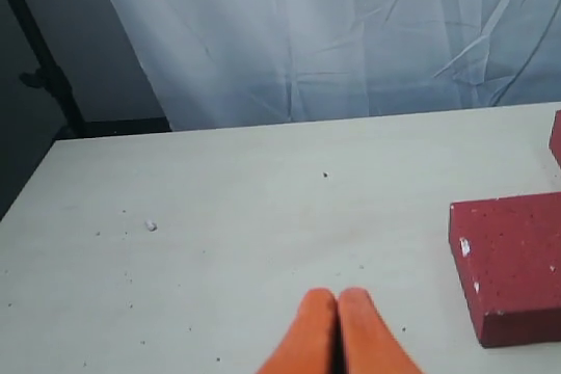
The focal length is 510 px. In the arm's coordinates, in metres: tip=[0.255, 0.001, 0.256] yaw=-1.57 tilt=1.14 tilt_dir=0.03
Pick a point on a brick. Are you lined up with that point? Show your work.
Brick: at (557, 267)
Where the gripper would land if it went straight down: below the image
Gap right in the image ~ 0.161 m
Gap up in the image ~ 0.179 m
Image right, in the arm's axes = (cos(yaw), sin(yaw)) = (cos(-1.57), sin(-1.57)) = (0.001, -1.000)
Image up, in the arm's axes = (-sin(yaw), cos(yaw)) = (1.000, 0.001)
Move = gap right * image right + gap up * image up = 0.161 * (0.001, -1.000) + 0.179 * (1.000, 0.001) = (0.179, -0.161) m
Target = tip + move = (0.255, 0.001) + (0.179, -0.161) = (0.434, -0.160) m
Distance to move = sqrt(0.179**2 + (-0.161)**2) = 0.241 m
Lined up (within 0.02 m)? 0.241 >= 0.02, so no
